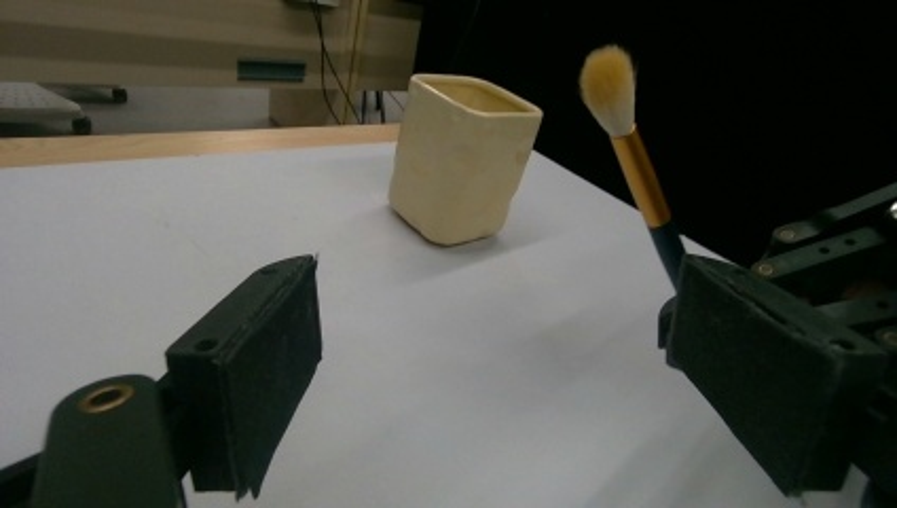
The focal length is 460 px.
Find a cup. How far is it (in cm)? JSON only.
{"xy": [468, 130], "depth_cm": 29.9}
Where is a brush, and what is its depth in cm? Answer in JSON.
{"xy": [608, 75], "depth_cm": 10.5}
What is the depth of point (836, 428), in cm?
6.2
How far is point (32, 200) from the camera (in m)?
0.29
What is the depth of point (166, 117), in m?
1.79
